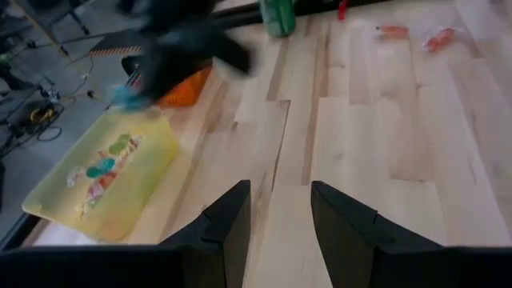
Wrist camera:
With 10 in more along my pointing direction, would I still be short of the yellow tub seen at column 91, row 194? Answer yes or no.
no
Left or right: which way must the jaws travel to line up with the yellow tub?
left
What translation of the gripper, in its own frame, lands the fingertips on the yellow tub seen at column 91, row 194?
9.5 in to the left, then 5.1 in down, then 8.5 in forward
